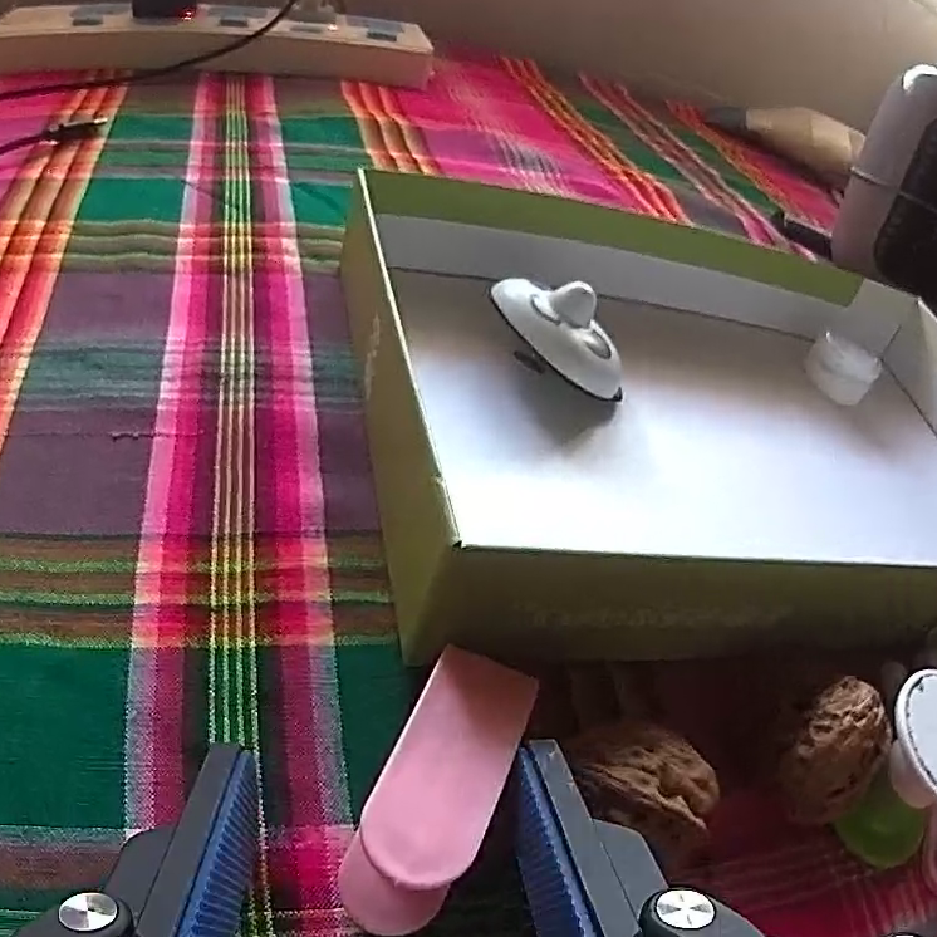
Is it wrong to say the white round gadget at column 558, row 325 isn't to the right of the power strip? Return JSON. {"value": "yes"}
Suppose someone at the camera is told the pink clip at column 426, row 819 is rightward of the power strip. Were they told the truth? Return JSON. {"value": "yes"}
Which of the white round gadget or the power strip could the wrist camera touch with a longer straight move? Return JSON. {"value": "the power strip"}
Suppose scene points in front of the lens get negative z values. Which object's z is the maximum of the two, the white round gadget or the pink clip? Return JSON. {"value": "the pink clip"}
